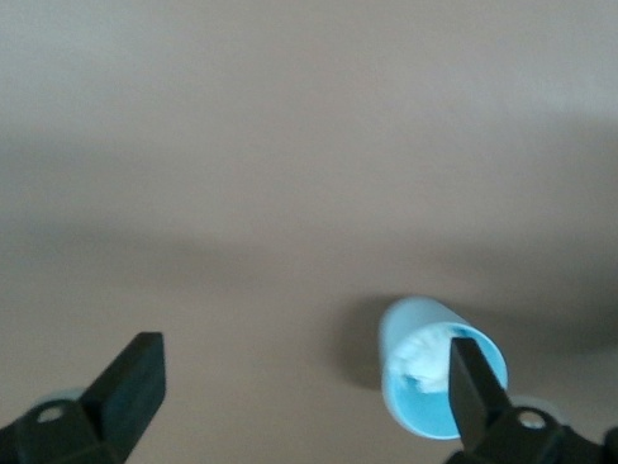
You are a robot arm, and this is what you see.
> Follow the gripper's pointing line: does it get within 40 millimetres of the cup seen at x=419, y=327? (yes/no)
no
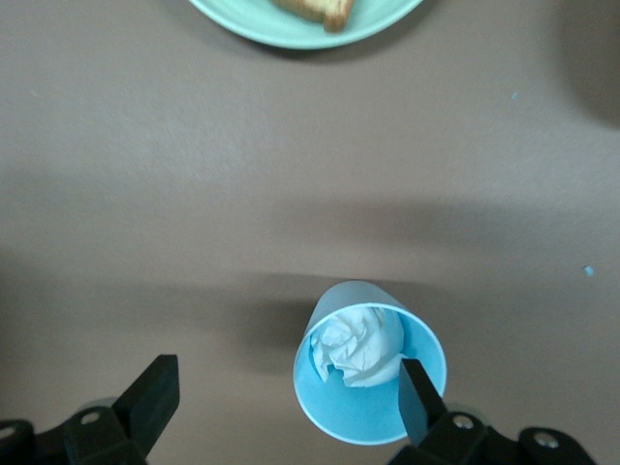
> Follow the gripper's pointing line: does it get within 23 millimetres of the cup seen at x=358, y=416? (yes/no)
no
